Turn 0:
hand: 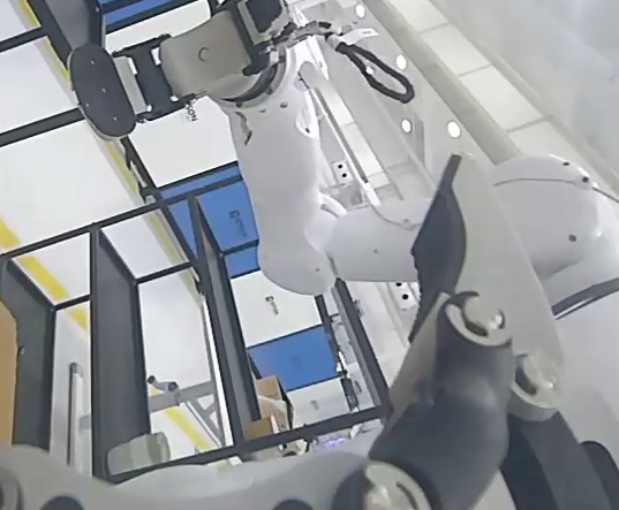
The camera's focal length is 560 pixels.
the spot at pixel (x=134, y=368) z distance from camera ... 169cm.
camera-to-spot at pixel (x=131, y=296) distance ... 185cm.
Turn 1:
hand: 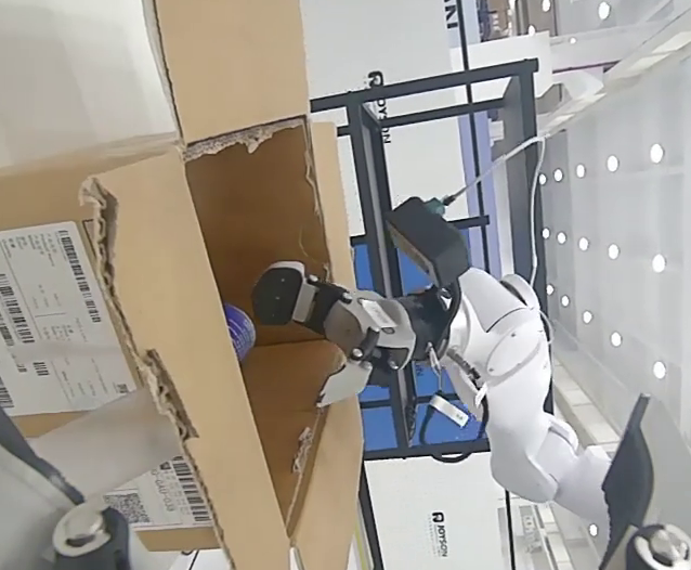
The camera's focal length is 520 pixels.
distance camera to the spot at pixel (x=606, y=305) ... 656cm.
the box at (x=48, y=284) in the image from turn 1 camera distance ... 26cm.
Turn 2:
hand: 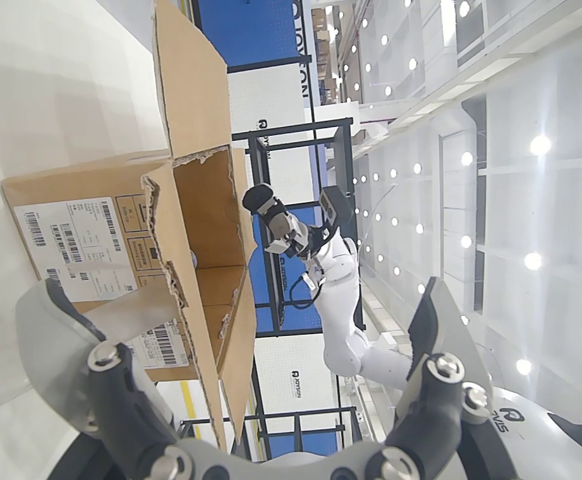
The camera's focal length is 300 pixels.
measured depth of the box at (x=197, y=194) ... 56cm.
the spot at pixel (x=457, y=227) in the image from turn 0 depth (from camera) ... 12cm.
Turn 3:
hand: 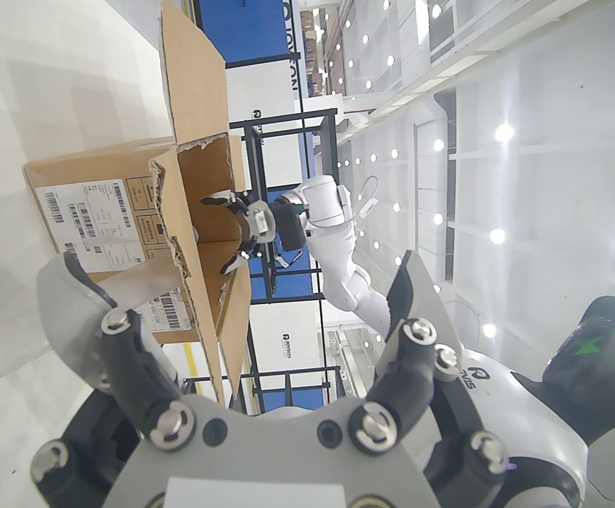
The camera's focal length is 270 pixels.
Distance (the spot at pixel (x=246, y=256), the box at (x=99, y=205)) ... 25cm.
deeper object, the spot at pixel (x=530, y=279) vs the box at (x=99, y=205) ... The spot at pixel (x=530, y=279).
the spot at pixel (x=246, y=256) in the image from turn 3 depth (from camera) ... 46cm.
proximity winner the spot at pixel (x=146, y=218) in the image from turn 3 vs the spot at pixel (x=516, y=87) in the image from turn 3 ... The spot at pixel (x=146, y=218) in the image from turn 3.
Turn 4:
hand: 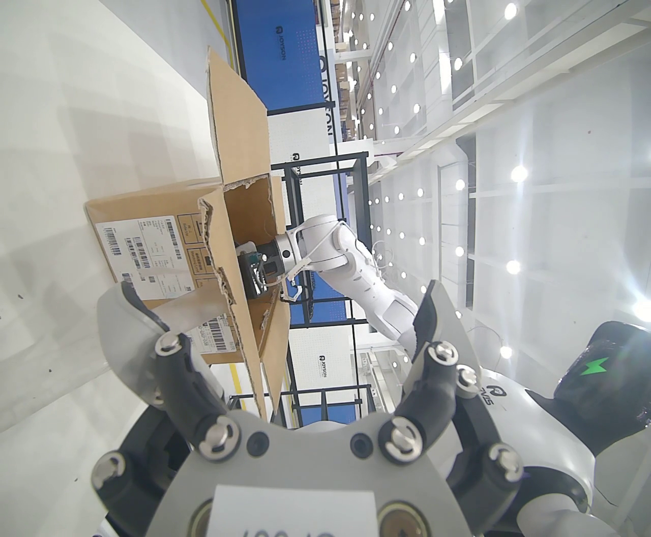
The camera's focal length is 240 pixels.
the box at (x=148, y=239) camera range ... 26cm.
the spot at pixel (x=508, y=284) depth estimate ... 420cm.
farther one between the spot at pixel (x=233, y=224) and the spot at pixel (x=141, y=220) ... The spot at pixel (x=233, y=224).
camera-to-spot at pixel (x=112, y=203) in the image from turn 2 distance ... 26cm.
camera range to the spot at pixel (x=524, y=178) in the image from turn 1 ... 110cm.
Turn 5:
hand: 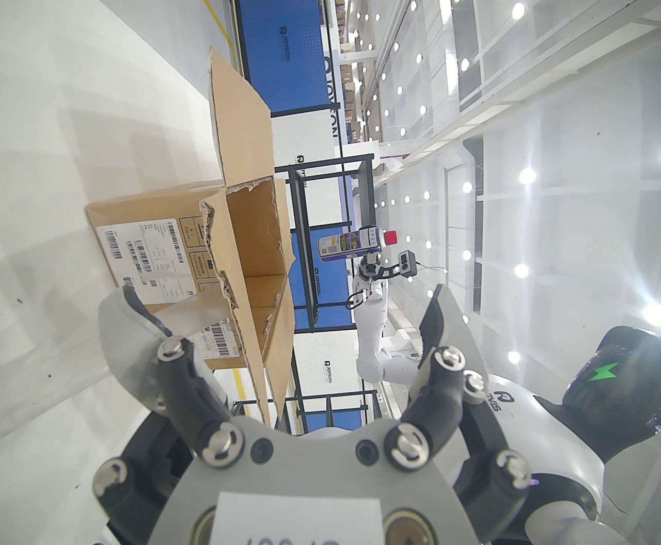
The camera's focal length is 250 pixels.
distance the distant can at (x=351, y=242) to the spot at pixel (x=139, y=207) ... 44cm.
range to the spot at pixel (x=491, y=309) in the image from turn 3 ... 470cm.
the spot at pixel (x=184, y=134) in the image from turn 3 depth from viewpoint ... 25cm.
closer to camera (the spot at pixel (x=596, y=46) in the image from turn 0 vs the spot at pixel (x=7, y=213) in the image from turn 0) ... The spot at pixel (x=7, y=213) in the image from turn 0.
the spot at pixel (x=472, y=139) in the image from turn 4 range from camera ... 450cm.
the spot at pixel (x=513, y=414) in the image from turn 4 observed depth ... 41cm.
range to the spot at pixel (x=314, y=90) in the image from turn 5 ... 288cm.
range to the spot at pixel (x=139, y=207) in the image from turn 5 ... 25cm.
